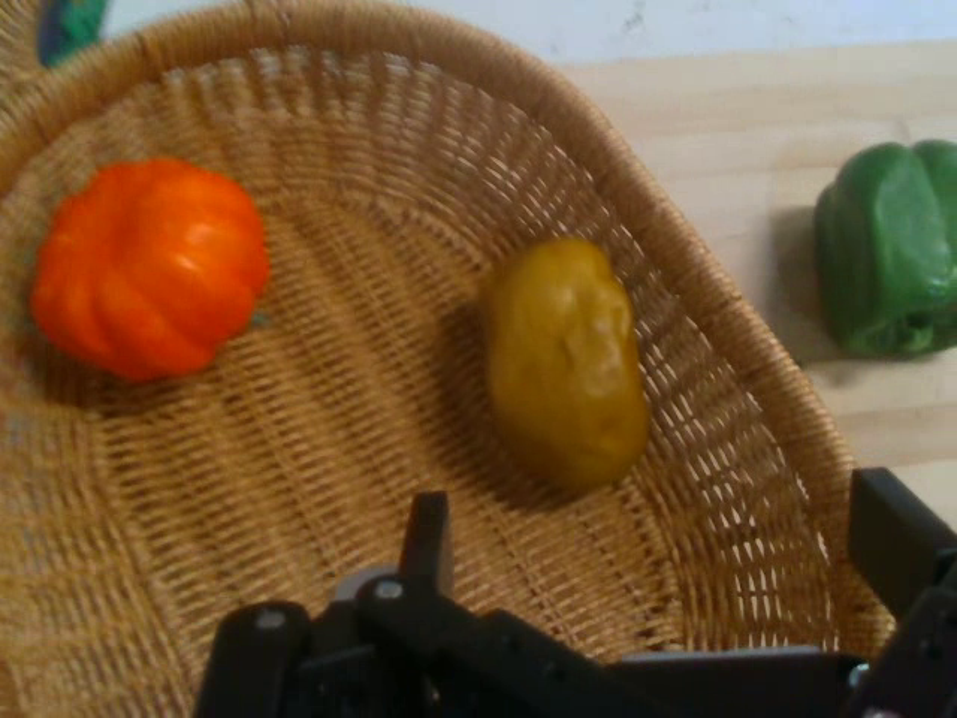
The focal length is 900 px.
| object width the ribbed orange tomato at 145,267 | 7.7 cm |
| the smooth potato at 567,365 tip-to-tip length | 9.3 cm |
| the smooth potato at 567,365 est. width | 5.4 cm |
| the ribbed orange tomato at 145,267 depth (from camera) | 30.7 cm |
